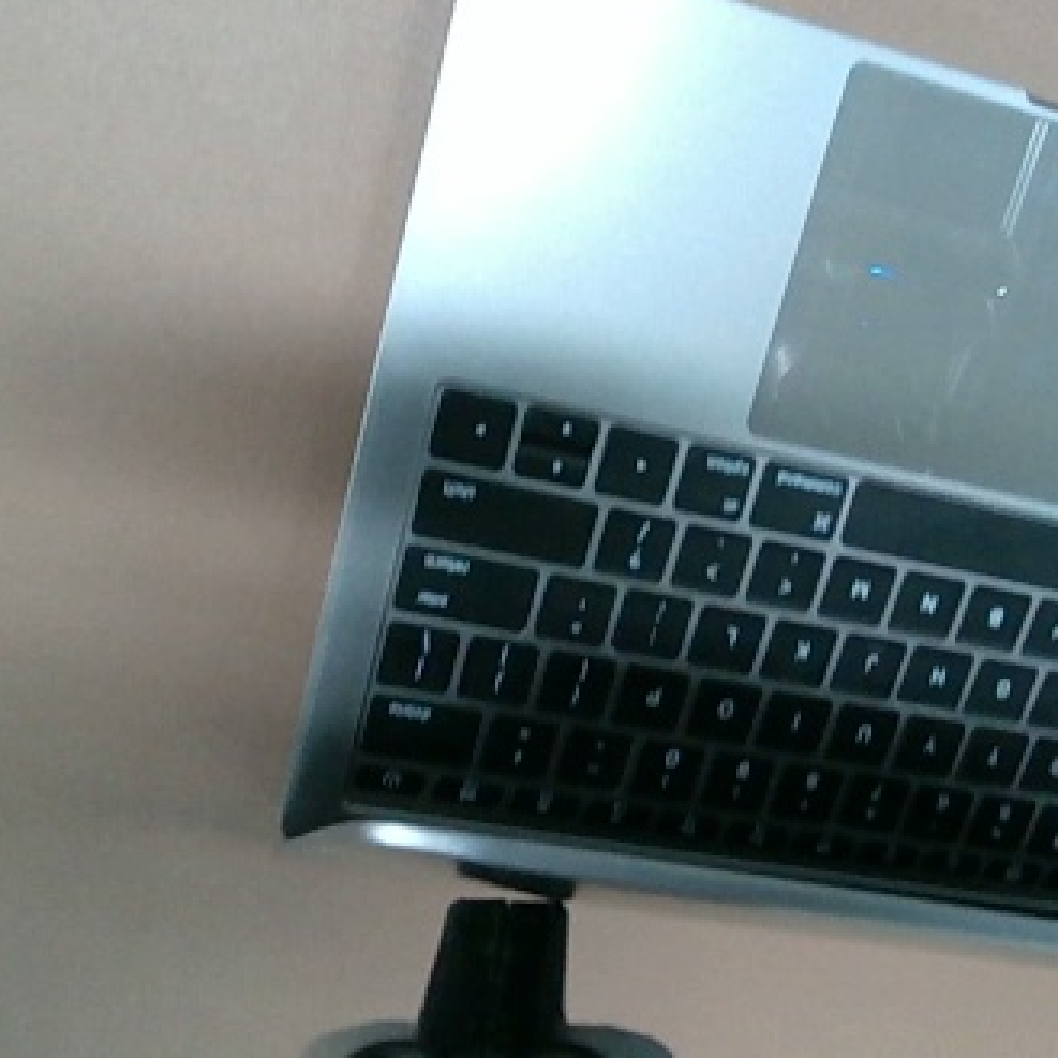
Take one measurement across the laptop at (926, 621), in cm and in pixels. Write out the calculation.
True size ≈ 20.6 cm
Endpoints: (861, 913), (1044, 100)
Apparent size = sqrt((1044 - 861)^2 + (913 - 100)^2) = 833 px
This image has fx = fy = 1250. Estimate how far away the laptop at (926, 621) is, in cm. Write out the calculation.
Depth = focal length * true size / apparent size = 1250 * 20.6 / 833 = 30.9 cm
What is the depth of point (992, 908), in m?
0.336
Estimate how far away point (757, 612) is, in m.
0.299
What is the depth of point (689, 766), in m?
0.309
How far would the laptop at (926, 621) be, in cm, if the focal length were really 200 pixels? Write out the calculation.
Depth = focal length * true size / apparent size = 200 * 20.6 / 833 = 4.9 cm
